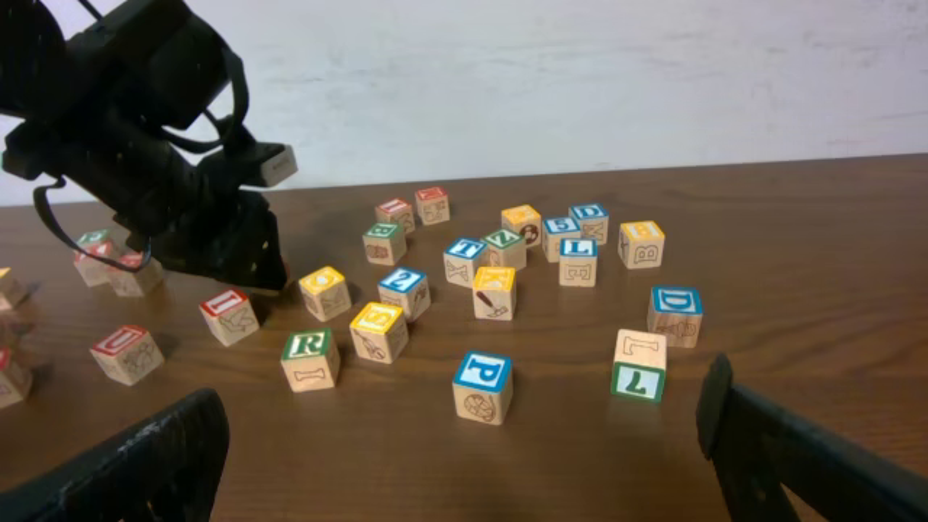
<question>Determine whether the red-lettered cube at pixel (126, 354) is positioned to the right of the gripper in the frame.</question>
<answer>No</answer>
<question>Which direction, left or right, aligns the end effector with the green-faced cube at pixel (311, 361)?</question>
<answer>Left</answer>
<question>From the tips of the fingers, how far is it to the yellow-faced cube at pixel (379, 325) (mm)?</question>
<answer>About 244 mm</answer>
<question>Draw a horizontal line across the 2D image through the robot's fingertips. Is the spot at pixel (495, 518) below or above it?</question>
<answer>Below</answer>
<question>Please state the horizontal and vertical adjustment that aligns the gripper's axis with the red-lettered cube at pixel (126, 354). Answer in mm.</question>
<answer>Left 243 mm and down 133 mm</answer>
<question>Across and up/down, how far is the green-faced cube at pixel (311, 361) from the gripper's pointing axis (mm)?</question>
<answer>Left 101 mm and down 122 mm</answer>
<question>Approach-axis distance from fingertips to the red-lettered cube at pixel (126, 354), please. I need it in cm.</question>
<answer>About 21 cm</answer>
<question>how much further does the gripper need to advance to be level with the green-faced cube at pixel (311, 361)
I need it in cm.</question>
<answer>About 19 cm</answer>
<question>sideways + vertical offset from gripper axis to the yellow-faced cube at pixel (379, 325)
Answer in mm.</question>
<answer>Left 58 mm and down 109 mm</answer>
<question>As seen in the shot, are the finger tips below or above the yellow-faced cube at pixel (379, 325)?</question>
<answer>Below</answer>
